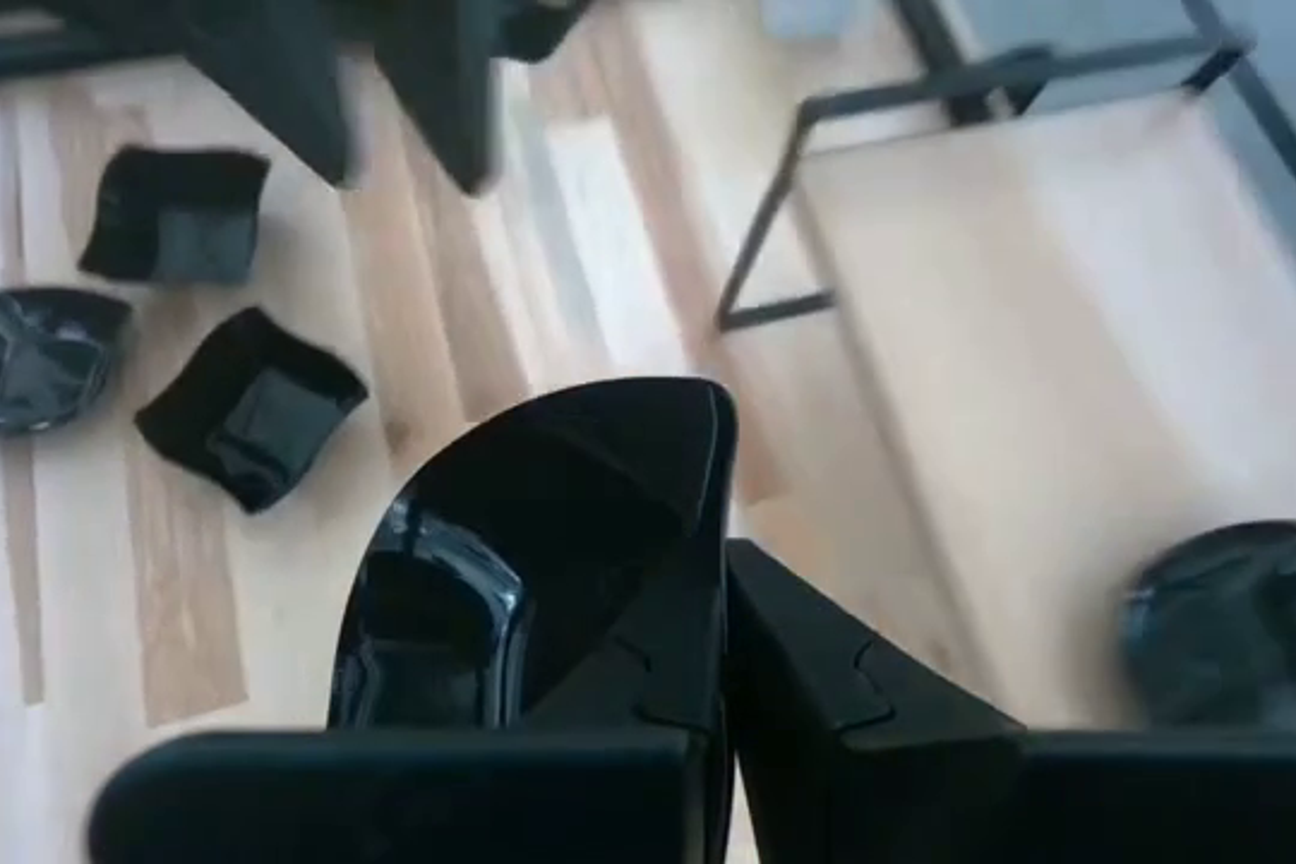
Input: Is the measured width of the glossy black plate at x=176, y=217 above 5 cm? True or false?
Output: true
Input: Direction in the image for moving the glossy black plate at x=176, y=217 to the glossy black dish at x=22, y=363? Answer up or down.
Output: down
